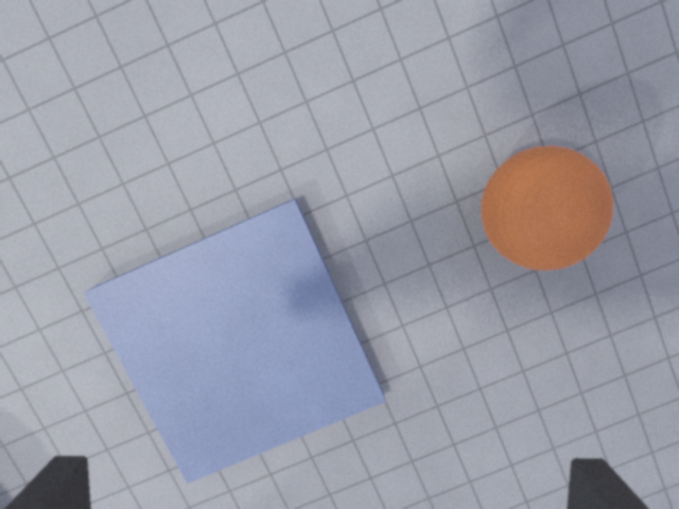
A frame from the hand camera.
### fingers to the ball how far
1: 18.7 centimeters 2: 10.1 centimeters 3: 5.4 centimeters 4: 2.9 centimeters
2

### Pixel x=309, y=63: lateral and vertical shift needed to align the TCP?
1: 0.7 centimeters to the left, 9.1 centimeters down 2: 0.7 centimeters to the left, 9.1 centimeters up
2

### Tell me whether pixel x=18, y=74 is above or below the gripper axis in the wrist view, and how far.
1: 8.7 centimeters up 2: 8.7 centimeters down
1

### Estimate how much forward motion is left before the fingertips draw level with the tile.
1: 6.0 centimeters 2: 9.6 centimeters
2

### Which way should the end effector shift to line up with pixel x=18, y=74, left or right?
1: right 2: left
2

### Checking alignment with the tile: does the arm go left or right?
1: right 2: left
2

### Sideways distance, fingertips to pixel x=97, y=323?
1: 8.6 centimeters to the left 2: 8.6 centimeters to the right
1

